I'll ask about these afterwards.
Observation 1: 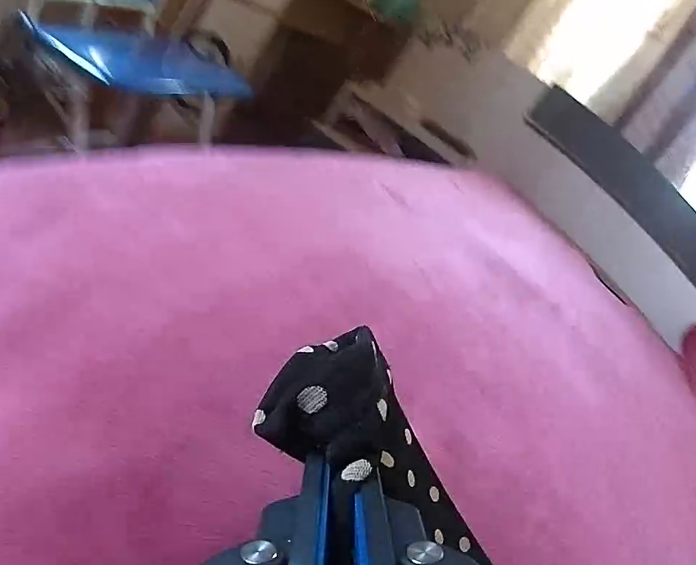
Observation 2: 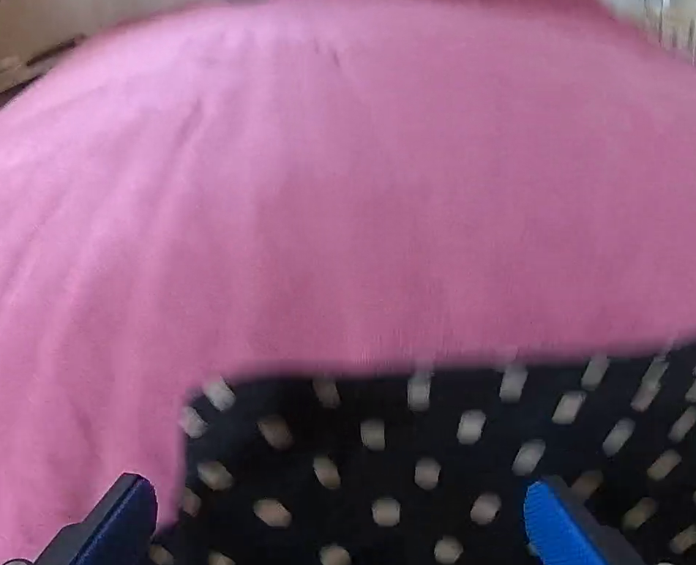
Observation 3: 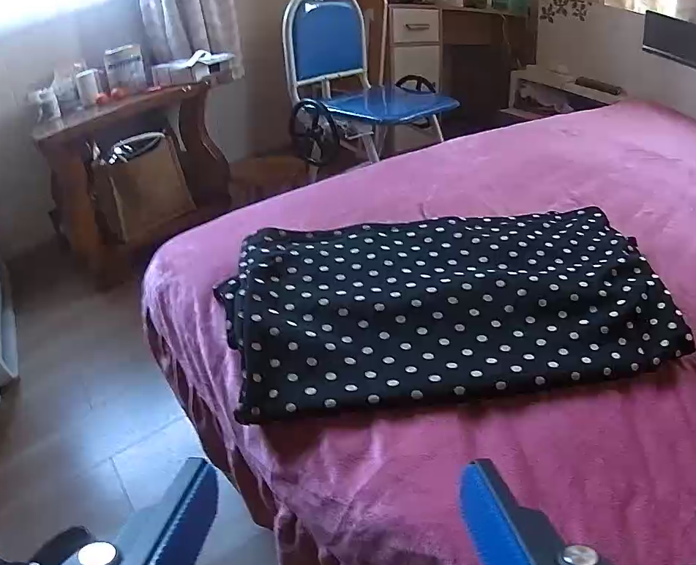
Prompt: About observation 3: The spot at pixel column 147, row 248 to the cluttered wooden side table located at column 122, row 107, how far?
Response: 17.8 inches or so.

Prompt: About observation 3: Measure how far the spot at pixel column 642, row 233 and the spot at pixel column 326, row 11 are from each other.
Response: Roughly 45.2 inches in a straight line.

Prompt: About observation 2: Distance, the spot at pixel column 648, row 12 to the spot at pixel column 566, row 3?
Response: approx 19.4 inches

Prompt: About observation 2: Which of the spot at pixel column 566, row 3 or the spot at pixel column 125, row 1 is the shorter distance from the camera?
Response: Looks like the spot at pixel column 566, row 3.

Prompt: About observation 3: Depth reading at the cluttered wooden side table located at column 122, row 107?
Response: Around 42.9 inches.

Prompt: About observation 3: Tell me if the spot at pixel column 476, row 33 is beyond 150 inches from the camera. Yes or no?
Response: No.

